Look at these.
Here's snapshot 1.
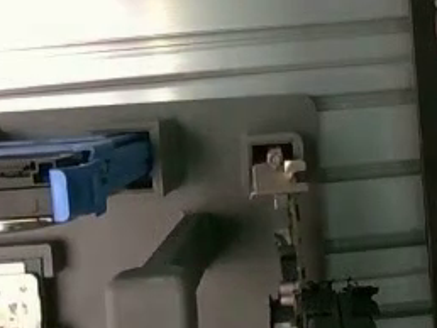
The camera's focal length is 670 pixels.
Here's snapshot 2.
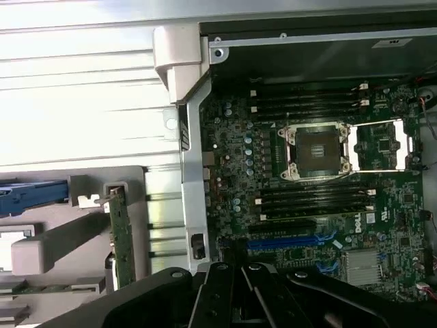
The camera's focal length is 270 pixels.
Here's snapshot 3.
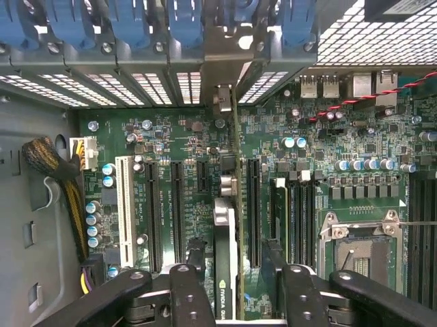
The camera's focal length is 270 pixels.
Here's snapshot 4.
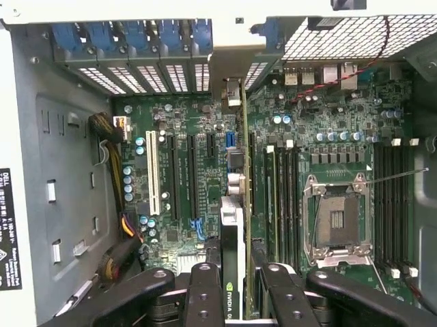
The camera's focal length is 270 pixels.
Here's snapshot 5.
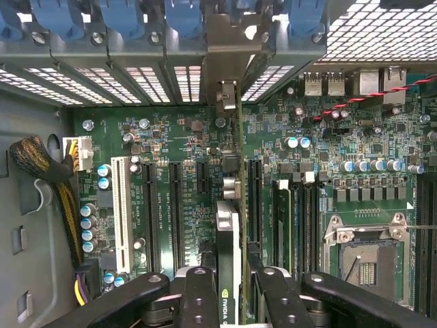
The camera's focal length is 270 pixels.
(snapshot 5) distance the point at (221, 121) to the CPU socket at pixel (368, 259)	16.9 cm
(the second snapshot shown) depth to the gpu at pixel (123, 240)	31.2 cm
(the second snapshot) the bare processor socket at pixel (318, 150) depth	35.4 cm
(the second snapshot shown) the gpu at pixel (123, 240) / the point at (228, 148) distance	17.0 cm
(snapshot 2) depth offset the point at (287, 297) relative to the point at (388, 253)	-27.9 cm
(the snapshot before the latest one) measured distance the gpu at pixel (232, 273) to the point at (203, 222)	16.0 cm
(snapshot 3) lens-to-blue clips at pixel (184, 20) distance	9.4 cm
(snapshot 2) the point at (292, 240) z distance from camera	35.4 cm
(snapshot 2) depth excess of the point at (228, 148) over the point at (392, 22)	14.9 cm
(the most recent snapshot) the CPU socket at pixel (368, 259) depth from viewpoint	22.4 cm
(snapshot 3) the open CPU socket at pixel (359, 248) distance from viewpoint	23.2 cm
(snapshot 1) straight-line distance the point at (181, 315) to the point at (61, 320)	17.1 cm
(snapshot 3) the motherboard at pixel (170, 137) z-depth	21.7 cm
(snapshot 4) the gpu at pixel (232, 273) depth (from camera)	13.3 cm
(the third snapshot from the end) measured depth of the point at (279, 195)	20.7 cm
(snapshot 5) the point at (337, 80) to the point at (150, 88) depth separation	4.7 cm
